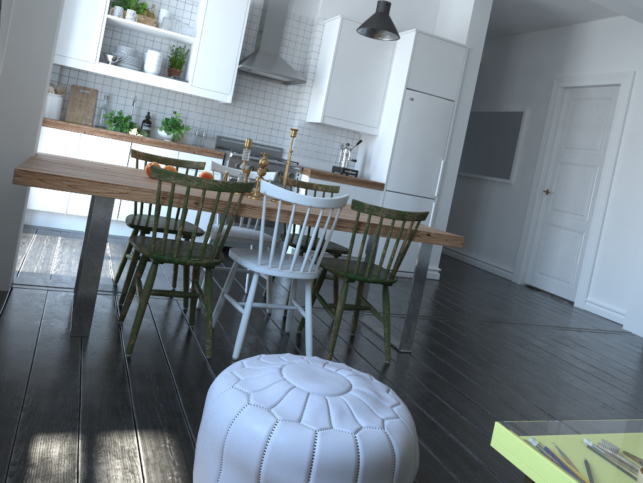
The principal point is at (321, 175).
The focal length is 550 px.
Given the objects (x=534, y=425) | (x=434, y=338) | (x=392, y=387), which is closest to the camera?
(x=392, y=387)

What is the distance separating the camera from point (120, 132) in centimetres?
468

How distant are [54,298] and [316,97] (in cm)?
326

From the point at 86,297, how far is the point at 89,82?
3036 millimetres

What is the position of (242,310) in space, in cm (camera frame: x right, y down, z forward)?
(-38, 64, 264)

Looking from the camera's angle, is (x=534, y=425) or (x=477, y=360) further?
(x=534, y=425)

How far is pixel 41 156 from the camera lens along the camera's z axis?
115 inches

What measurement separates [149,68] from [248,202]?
2690mm

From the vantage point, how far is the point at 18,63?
2.78 metres

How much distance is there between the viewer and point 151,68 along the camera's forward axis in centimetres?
482

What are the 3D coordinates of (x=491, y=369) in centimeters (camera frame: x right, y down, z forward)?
(97, 111, 316)

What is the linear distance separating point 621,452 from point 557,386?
478cm

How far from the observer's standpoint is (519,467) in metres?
1.35

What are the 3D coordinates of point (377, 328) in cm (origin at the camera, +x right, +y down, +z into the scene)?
(35, 96, 348)

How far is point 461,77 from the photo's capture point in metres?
5.50

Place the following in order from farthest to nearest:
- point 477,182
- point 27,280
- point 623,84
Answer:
point 477,182 → point 623,84 → point 27,280

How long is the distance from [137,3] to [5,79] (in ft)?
8.00

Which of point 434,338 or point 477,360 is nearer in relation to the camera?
point 477,360

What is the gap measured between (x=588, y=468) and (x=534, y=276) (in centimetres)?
291

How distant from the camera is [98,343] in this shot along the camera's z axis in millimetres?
2445

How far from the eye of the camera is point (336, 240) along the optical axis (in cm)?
516

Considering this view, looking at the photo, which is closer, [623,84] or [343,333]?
[343,333]

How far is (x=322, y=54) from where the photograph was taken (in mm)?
5557
